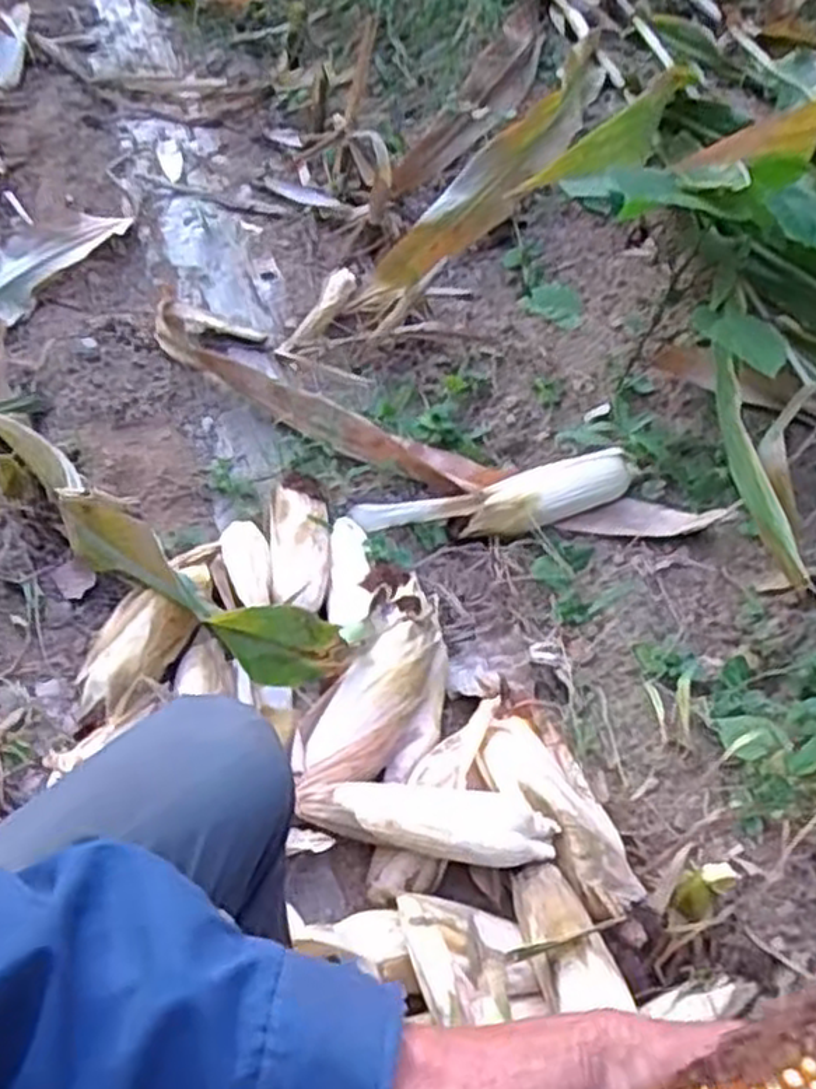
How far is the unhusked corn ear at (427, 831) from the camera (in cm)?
93.2
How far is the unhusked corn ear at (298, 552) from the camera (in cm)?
118.9
